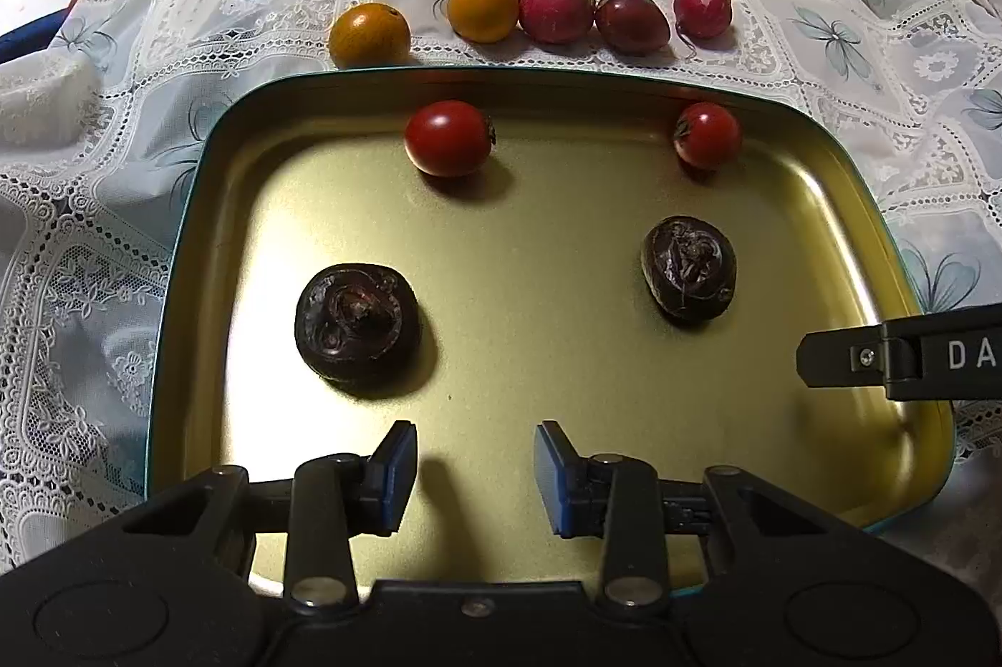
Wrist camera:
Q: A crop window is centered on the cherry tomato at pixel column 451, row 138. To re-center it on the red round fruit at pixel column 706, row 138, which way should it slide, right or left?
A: Right.
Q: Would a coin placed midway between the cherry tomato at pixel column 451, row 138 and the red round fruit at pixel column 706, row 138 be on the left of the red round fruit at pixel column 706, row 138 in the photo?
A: Yes.
